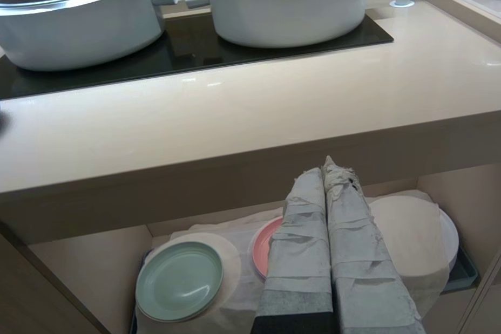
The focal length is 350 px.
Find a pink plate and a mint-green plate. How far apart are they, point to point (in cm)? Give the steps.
Pink plate: at (258, 243), depth ≈ 80.3 cm
Mint-green plate: at (182, 273), depth ≈ 76.7 cm
Offset in the image plane ≈ 17.8 cm
Depth offset = 80.3 - 76.7 = 3.6 cm
Straight-line distance = sqrt(offset in the image plane^2 + depth offset^2) = sqrt(17.8^2 + 3.6^2) = 18.2 cm
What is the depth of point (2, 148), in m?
0.465
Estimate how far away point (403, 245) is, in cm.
79.8
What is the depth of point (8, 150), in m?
0.459
